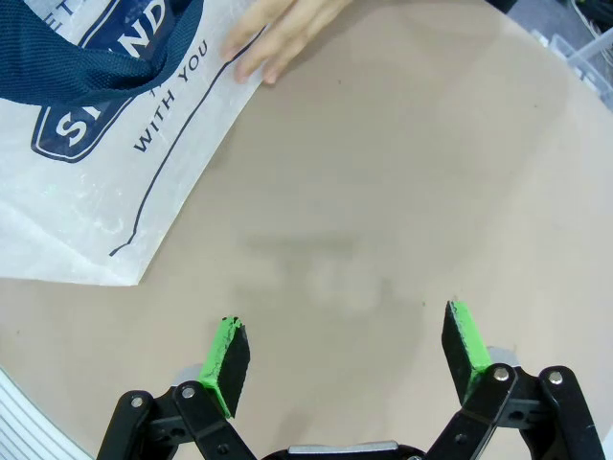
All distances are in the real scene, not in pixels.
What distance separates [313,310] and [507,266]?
0.18 m

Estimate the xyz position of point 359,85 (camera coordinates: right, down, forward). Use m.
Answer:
(0.042, -0.130, 0.280)

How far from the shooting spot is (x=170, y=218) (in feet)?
0.79

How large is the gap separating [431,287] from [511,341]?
0.10m

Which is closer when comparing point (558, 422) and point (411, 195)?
point (558, 422)

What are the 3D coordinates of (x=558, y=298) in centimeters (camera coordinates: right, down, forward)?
(24.4, 6.1, 27.8)

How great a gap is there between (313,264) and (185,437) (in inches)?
6.96

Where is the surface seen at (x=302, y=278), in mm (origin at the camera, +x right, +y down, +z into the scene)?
(-7, 31, 253)

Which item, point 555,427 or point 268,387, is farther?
point 268,387

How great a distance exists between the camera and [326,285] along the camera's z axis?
254 mm

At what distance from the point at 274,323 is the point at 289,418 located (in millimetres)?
75

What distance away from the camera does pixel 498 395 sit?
0.250 ft

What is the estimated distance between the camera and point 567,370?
7.9 centimetres

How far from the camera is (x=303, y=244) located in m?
0.26

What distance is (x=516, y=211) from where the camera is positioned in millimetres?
284

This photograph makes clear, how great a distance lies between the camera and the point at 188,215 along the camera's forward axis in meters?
0.25

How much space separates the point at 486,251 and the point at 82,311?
0.34m

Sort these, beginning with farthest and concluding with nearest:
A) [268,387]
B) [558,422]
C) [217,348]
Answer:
[268,387]
[217,348]
[558,422]

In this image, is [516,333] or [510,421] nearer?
[510,421]

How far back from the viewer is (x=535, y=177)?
292 millimetres

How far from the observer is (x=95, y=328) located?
229 millimetres

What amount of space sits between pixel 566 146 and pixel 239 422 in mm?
421

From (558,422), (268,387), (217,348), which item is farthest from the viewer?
(268,387)
